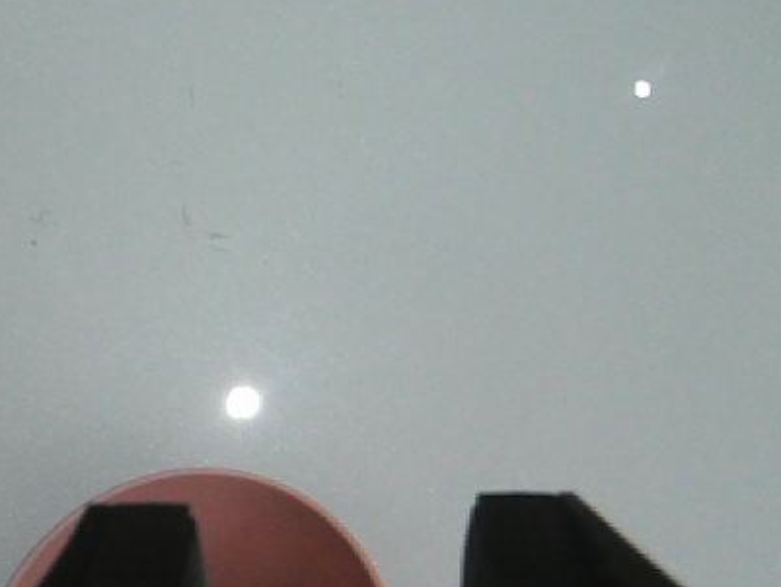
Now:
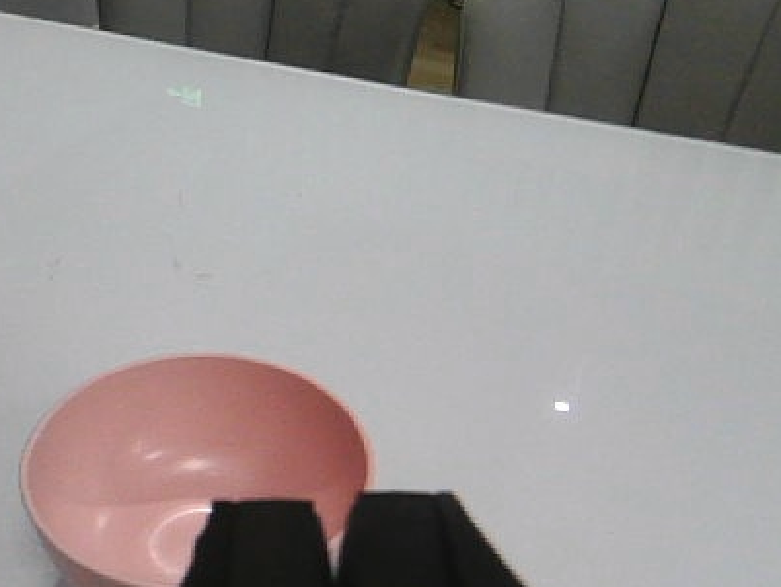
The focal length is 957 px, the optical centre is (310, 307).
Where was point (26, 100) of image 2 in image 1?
out of view
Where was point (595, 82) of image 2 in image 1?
out of view
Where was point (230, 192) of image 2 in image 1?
[248, 77]
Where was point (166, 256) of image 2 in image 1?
[169, 197]
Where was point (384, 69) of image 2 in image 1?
out of view
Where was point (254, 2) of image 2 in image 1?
out of view
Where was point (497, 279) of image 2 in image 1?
[572, 222]
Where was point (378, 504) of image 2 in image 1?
on the gripper
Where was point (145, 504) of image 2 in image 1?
out of view
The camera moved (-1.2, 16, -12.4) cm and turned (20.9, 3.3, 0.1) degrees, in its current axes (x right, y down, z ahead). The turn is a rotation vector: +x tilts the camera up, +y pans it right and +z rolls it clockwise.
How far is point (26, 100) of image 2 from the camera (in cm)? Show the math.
In image 1: out of view, so can't triangulate
Depth ≈ 81.6 cm
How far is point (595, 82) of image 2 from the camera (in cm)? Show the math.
In image 1: out of view, so can't triangulate
Depth ≈ 128.9 cm
